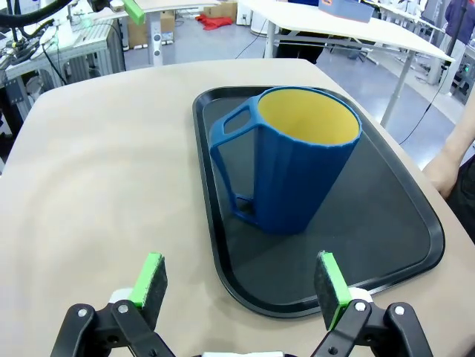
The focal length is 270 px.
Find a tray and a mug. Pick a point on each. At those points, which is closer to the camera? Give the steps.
Tray: pixel (384, 241), depth ≈ 25.0 cm
Mug: pixel (291, 160), depth ≈ 16.9 cm
Comparison: 16.9 < 25.0
Answer: mug
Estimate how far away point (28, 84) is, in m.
1.377
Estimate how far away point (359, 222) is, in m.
0.264
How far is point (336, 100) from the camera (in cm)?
19.8
